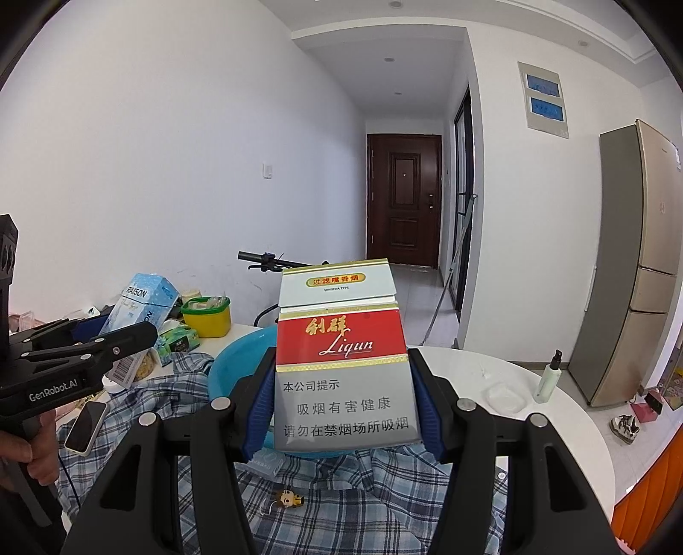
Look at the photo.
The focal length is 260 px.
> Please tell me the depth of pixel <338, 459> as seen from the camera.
32.3 cm
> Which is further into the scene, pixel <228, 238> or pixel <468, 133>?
pixel <468, 133>
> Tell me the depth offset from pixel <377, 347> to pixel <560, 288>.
119.0 cm
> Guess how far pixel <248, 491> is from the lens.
25.6 cm
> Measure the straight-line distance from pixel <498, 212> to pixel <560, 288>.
69.5 cm
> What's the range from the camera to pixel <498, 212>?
131.7 cm
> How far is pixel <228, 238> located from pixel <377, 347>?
124.4 cm
